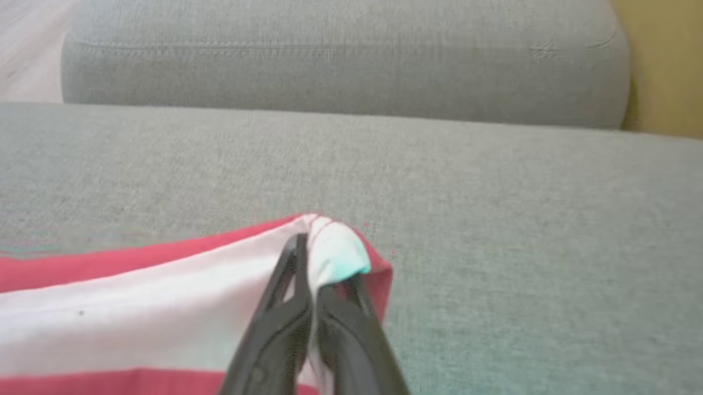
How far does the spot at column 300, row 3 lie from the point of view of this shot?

Approx. 38.4 centimeters.

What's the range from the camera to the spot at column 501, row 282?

Approx. 16.2 centimeters.

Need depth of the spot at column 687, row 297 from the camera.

Approx. 16.3 centimeters.

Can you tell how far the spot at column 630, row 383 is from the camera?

Approx. 13.8 centimeters.

